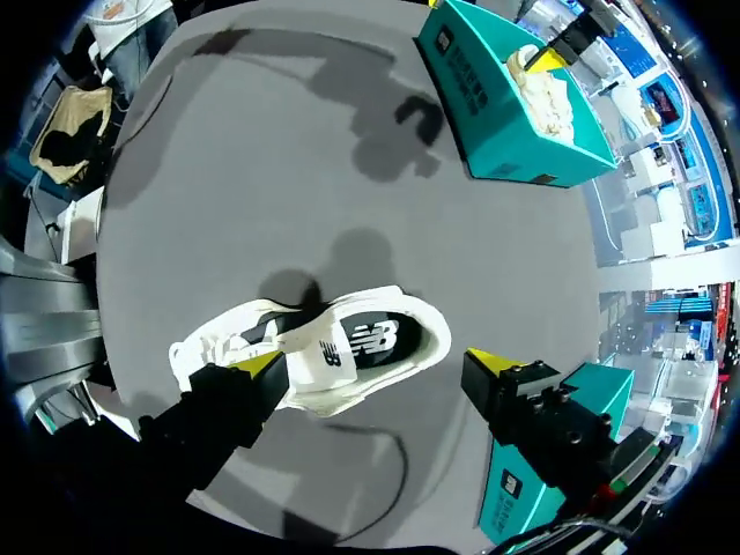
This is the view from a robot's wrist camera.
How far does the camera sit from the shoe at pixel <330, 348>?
about 7 inches
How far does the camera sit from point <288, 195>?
about 11 inches
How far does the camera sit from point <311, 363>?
about 7 inches
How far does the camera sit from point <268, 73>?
about 11 inches
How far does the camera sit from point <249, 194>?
about 10 inches
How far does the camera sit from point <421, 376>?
about 11 inches
